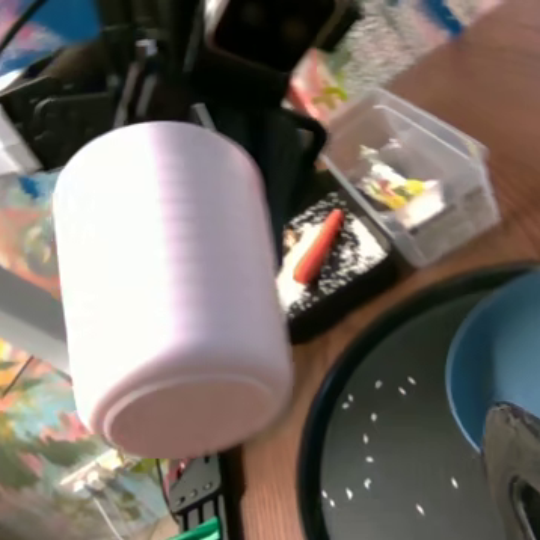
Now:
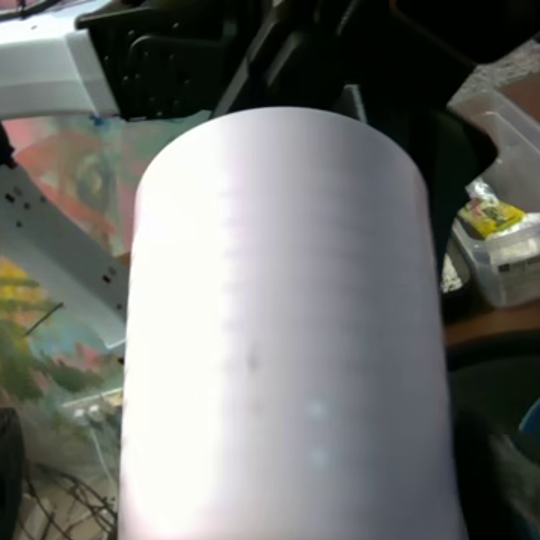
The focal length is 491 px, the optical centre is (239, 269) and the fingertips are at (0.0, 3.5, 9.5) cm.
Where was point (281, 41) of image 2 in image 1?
[142, 82]
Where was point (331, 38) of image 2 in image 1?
[179, 74]
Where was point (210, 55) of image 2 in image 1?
[102, 103]
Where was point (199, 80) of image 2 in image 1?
[98, 126]
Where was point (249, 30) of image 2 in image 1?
[124, 79]
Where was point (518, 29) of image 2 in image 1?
[298, 43]
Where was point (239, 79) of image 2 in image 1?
[119, 116]
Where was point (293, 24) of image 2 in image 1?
[149, 69]
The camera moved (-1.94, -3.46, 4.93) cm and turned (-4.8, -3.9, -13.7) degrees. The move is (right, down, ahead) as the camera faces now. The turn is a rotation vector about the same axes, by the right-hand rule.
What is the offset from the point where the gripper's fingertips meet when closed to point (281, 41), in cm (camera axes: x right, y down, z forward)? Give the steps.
Match in image 1: (142, 82)
Lens distortion: small
With the camera's turn undone = (142, 82) rotated by (4.8, 3.9, 13.7) degrees = (226, 21)
Disparity in x = 226 − 281 = -55 px
Pixels from centre = 226 − 239 = -13 px
Depth = (focal length × move right − pixels from centre × move ahead) ÷ disparity = (491 × (-1.94) − (-13) × 4.93) ÷ (-55) = (-952.54 − (-64.09)) ÷ (-55) = -888.45 ÷ (-55) = 16.2 cm
Right of the camera = (x − centre x) × depth ÷ focal length = (281 − 239) × 16.2 ÷ 491 = 1.4 cm
Down from the camera = (y − centre y) × depth ÷ focal length = (41 − 269) × 16.2 ÷ 491 = -7.5 cm
From the fingertips = (right, down, depth) − fingertips = (1.4, -7.5, 16.2) − (0.0, 3.5, 9.5) = (1.4, -11.0, 6.7) cm
Would the fingertips close on that exact spot? no
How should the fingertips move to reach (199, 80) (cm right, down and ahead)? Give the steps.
Match in image 1: (98, 126)
Lens distortion: small
With the camera's turn undone = (98, 126) rotated by (4.8, 3.9, 13.7) degrees = (173, 57)
Disparity in x = 173 − 199 = -26 px
Pixels from centre = 173 − 239 = -66 px
Depth = (focal length × move right − pixels from centre × move ahead) ÷ disparity = (491 × (-1.94) − (-66) × 4.93) ÷ (-26) = (-952.54 − (-325.38)) ÷ (-26) = -627.16 ÷ (-26) = 24.1 cm
Right of the camera = (x − centre x) × depth ÷ focal length = (199 − 239) × 24.1 ÷ 491 = -2.0 cm
Down from the camera = (y − centre y) × depth ÷ focal length = (80 − 269) × 24.1 ÷ 491 = -9.3 cm
From the fingertips = (right, down, depth) − fingertips = (-2.0, -9.3, 24.1) − (0.0, 3.5, 9.5) = (-2.0, -12.8, 14.6) cm
Would the fingertips close on that exact spot? no
